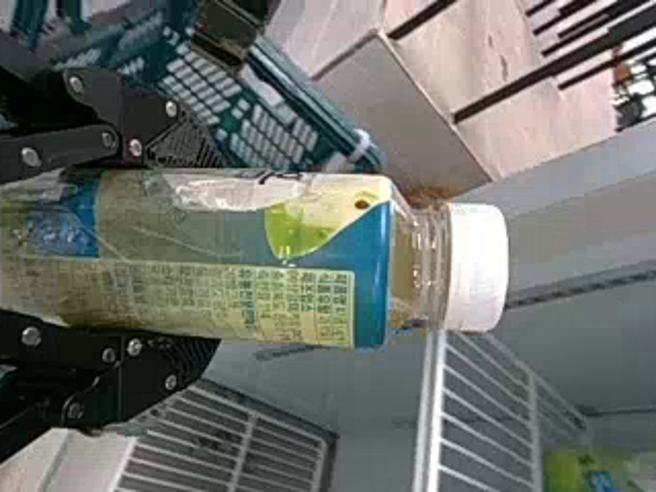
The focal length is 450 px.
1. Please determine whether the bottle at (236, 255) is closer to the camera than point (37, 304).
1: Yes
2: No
1
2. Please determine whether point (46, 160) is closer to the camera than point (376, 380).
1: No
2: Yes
2
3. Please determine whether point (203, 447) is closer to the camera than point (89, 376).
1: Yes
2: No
2
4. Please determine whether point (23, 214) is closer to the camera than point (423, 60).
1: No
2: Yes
2
